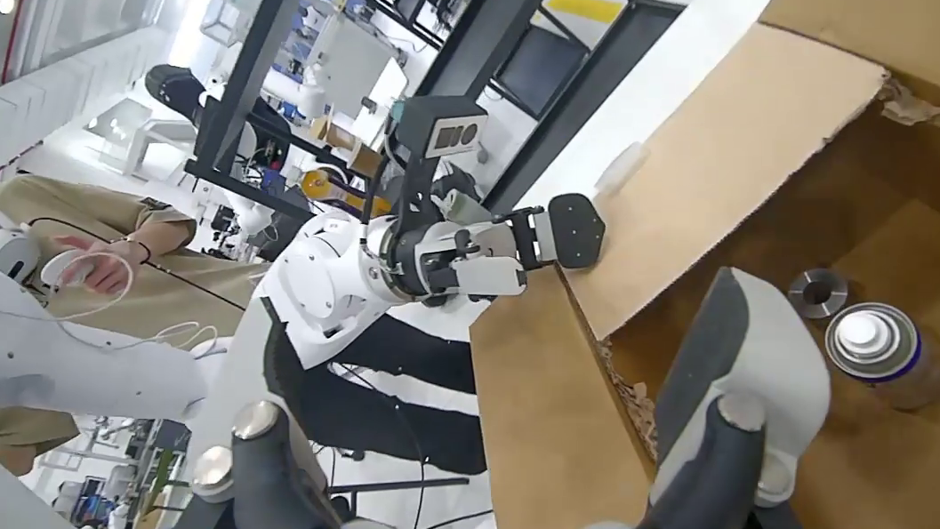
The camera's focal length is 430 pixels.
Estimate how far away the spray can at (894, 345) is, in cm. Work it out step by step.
Physical size: about 4.2 cm
Endpoints: (867, 384), (913, 321)
Size in the image = sqrt((913 - 867)^2 + (384 - 321)^2) = 78 px
Depth = focal length * physical size / size in the image = 430 * 4.2 / 78 = 23.2 cm
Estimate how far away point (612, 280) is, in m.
0.32
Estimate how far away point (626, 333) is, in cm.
32.5
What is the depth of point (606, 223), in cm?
34.6
